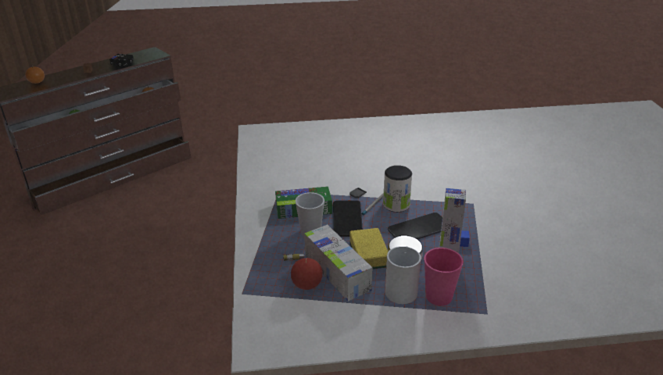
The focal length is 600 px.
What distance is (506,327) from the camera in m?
1.28

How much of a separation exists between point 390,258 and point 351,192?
394mm

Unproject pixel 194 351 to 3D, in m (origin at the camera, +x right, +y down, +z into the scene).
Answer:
(-0.482, 0.575, 2.111)

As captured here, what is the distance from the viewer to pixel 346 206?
5.389 feet

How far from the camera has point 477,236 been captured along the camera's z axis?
1541 mm

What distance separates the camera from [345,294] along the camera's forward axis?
1.35 m

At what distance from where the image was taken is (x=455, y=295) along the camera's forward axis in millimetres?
1359

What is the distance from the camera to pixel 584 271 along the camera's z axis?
142.5 cm

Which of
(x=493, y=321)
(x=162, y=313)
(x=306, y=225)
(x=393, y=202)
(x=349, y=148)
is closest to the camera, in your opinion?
(x=493, y=321)

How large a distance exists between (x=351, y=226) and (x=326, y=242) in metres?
0.17

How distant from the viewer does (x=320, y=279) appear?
4.473 ft

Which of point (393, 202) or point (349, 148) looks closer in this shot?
point (393, 202)

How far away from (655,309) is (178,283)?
1717 millimetres

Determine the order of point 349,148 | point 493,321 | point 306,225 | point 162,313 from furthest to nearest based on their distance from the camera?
1. point 162,313
2. point 349,148
3. point 306,225
4. point 493,321

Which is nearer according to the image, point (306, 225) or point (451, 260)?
point (451, 260)

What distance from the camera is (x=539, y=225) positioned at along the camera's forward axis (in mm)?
1578

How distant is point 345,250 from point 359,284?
91mm

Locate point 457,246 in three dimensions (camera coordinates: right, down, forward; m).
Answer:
(0.296, 0.138, 1.408)

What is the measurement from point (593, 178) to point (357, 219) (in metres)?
0.73

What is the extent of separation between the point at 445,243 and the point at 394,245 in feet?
0.41

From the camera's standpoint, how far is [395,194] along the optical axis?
62.84 inches

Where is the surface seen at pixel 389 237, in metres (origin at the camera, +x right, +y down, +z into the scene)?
(0.149, 0.127, 1.541)
